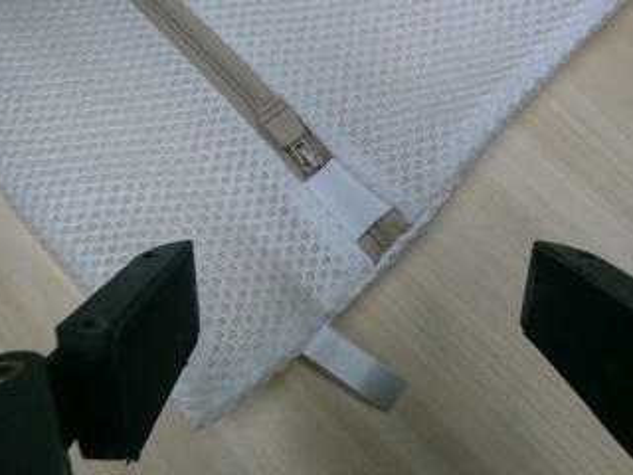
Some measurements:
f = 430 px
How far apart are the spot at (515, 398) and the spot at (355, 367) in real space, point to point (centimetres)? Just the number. 4.7
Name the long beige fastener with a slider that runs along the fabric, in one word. Zipper
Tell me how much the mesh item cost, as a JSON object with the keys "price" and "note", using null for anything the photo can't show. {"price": null, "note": "The photo doesn't show what the mesh item cost."}
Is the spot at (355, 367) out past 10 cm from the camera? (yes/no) Yes.
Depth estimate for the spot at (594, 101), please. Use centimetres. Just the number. 13.9
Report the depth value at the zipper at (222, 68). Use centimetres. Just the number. 14.9
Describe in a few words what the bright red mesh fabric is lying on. The mesh is white; it's on a wood-look surface.
